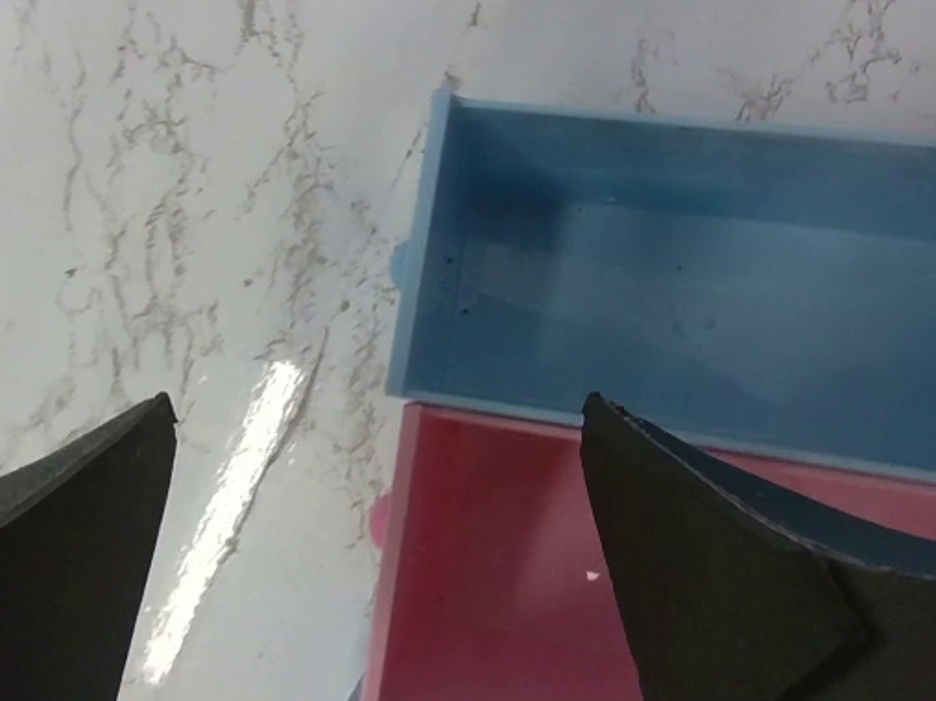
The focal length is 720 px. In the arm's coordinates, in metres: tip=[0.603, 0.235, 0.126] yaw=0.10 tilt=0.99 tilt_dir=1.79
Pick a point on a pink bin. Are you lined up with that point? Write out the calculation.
Pink bin: pixel (536, 629)
Going straight down, the gripper lands at: (431, 410)
Gap right in the image ≈ 0.033 m
Gap up in the image ≈ -0.071 m
Image right, in the arm's axes = (cos(yaw), sin(yaw)) = (cos(0.10), sin(0.10)) = (0.995, 0.100)
Image up, in the arm's axes = (-sin(yaw), cos(yaw)) = (-0.100, 0.995)
Move = gap right × image right + gap up × image up = 0.033 × (0.995, 0.100) + (-0.071) × (-0.100, 0.995) = (0.040, -0.067) m
New position = tip + move = (0.603, 0.235) + (0.040, -0.067) = (0.643, 0.168) m
Length of the move = √(0.040² + (-0.067)²) = 0.078 m
Lined up (within 0.02 m)? 0.078 ≥ 0.02, so no
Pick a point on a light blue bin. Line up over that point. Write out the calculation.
Light blue bin: pixel (684, 299)
Going straight down, the gripper lands at: (431, 410)
Gap right in the image ≈ 0.082 m
Gap up in the image ≈ 0.034 m
Image right, in the arm's axes = (cos(yaw), sin(yaw)) = (cos(0.10), sin(0.10)) = (0.995, 0.100)
Image up, in the arm's axes = (-sin(yaw), cos(yaw)) = (-0.100, 0.995)
Move = gap right × image right + gap up × image up = 0.082 × (0.995, 0.100) + 0.034 × (-0.100, 0.995) = (0.078, 0.042) m
New position = tip + move = (0.603, 0.235) + (0.078, 0.042) = (0.681, 0.277) m
Length of the move = √(0.078² + 0.042²) = 0.089 m
Lined up before the move (within 0.02 m)? 0.089 ≥ 0.02, so no
